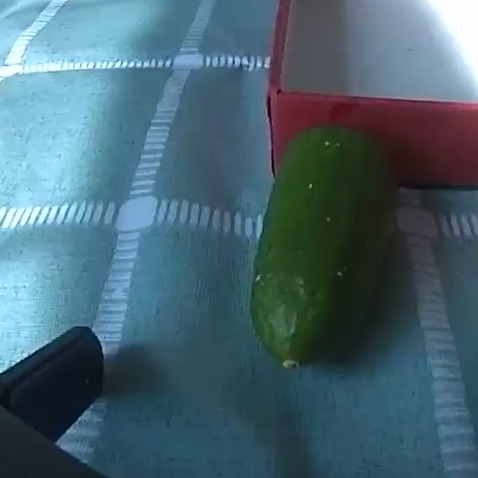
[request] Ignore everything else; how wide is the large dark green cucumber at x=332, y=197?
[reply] 3.2cm.
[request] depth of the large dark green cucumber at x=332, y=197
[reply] 16.0cm.
